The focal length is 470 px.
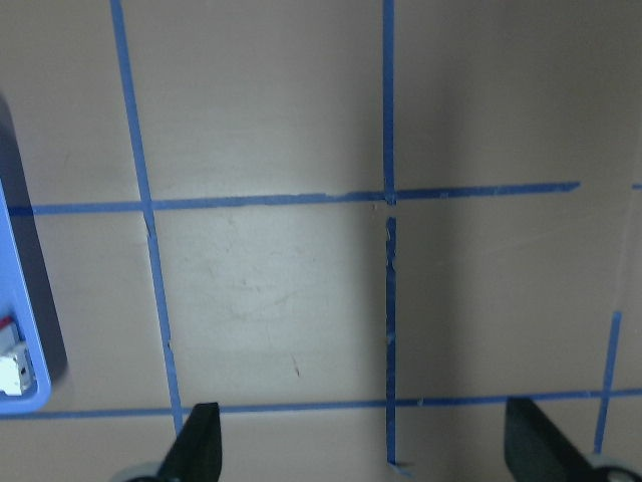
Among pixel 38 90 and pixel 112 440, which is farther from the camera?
pixel 112 440

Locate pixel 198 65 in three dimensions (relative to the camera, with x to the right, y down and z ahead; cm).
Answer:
(-11.4, -16.1, 42.4)

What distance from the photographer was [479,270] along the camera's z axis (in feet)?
1.572

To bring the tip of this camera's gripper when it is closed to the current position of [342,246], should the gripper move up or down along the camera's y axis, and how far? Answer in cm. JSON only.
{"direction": "up", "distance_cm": 5.4}

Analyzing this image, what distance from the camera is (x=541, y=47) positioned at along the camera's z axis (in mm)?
420

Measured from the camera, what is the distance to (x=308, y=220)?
46.4 centimetres

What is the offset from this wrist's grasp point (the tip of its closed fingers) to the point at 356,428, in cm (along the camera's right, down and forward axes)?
(2.5, 15.4, 37.1)

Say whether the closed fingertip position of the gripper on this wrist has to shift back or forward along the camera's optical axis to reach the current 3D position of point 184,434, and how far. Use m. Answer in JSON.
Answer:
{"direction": "back", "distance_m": 0.036}

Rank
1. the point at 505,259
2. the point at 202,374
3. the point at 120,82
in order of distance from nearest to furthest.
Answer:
the point at 120,82 < the point at 505,259 < the point at 202,374

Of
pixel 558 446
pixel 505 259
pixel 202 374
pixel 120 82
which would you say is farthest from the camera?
pixel 202 374

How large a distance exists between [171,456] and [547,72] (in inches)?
17.58

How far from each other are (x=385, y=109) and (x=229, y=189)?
0.168 meters

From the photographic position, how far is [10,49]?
1.376ft

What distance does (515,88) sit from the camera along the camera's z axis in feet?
1.410

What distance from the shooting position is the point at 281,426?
53.1 cm

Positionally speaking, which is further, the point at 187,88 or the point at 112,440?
the point at 112,440

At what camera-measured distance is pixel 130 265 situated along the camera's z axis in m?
0.477

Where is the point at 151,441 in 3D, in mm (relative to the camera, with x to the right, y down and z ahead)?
(-198, 229, 536)

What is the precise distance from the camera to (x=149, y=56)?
421mm

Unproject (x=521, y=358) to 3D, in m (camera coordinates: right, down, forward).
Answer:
(0.216, 0.127, 0.508)

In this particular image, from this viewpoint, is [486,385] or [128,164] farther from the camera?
[486,385]

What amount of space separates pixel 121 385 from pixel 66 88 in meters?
0.312

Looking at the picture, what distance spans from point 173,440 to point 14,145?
356 millimetres

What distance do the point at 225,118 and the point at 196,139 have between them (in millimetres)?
34

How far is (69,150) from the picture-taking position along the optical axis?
44.4cm

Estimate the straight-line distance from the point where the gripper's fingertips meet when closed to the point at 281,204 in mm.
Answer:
319

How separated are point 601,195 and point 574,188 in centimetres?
2.9
